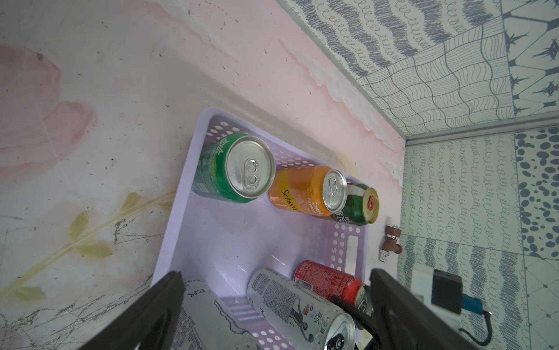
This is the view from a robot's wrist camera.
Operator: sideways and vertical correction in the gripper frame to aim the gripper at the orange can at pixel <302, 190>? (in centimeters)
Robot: 3.5cm to the right / 5.3cm down
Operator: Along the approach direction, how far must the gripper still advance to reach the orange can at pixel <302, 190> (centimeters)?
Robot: 16.0cm
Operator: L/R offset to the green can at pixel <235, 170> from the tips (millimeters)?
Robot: 36mm to the left
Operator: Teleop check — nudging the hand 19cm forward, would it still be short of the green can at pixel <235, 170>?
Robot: no
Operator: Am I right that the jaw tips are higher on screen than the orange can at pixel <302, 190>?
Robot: no
